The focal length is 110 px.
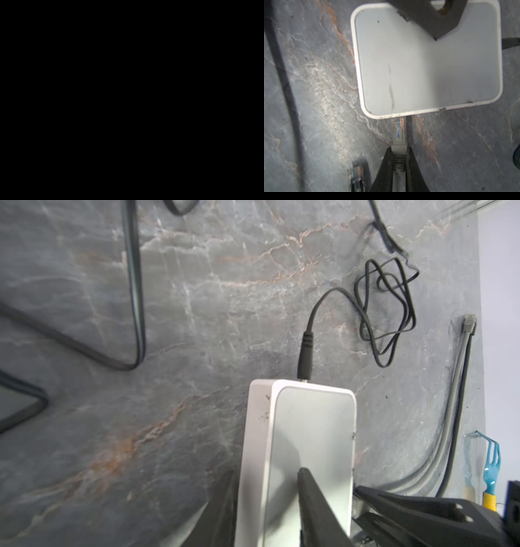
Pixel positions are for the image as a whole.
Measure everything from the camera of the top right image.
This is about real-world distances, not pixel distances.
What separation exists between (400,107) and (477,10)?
85 mm

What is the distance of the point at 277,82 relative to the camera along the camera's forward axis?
3.58 inches

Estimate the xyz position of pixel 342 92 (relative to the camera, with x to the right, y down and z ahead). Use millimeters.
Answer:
(-41, -3, 93)

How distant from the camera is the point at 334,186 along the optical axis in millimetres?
100

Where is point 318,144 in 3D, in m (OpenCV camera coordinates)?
(-0.062, 0.038, 0.097)

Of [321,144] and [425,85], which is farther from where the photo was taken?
[321,144]

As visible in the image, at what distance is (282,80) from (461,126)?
159 millimetres

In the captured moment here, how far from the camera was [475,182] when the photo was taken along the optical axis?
0.11 m

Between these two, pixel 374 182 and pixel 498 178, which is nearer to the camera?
pixel 374 182

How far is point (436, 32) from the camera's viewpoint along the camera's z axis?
66 mm

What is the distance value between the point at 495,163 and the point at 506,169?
0.049 ft

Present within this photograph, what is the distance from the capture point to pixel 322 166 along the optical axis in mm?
98

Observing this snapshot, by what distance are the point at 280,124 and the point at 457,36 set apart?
151 mm

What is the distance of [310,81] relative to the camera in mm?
92

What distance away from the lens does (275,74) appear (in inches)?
3.55

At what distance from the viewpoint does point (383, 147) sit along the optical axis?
9.9 cm
